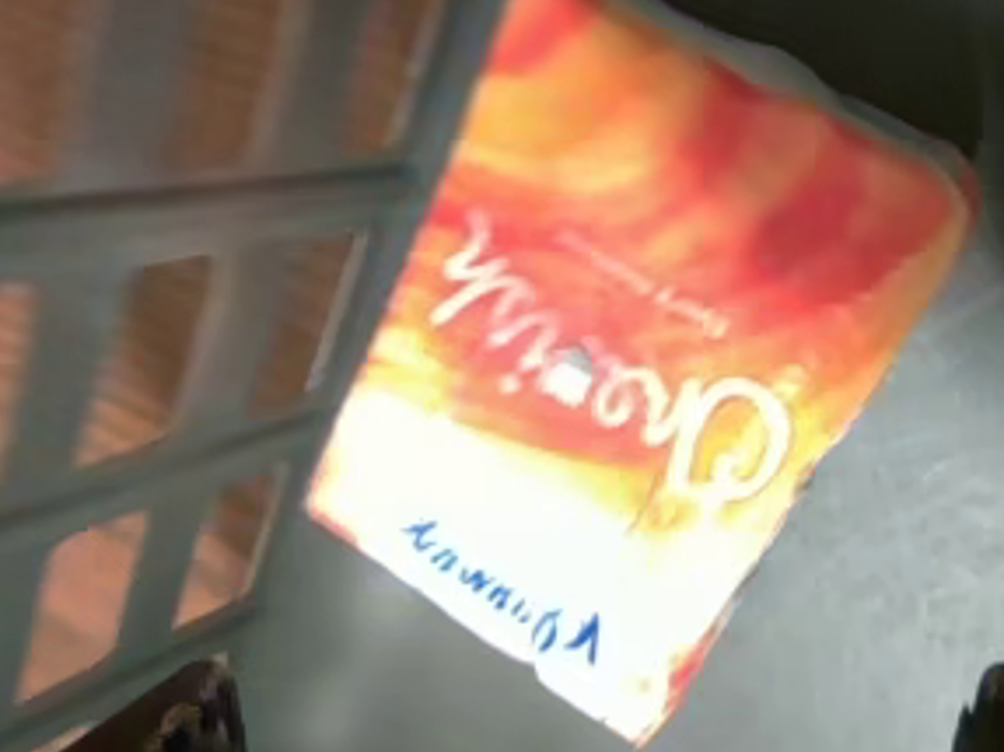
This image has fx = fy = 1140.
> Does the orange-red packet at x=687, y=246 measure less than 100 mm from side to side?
Yes.
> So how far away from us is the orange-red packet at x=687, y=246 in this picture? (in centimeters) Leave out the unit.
12.2
